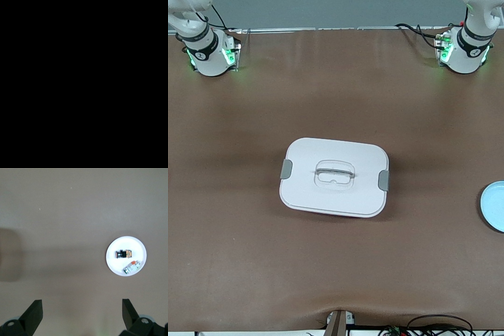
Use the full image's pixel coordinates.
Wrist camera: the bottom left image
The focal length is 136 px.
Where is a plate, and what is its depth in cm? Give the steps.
Position in the image: (117, 263)
Edges: (111, 270), (140, 241)
Apparent span = sqrt((140 - 111)**2 + (270 - 241)**2) = 41 px
Real span ~ 18.8 cm
Depth = focal length * real span / apparent span = 136 * 18.8 / 41 = 62.4 cm
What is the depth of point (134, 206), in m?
0.599
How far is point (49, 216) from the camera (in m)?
0.608
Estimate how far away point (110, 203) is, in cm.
59.7
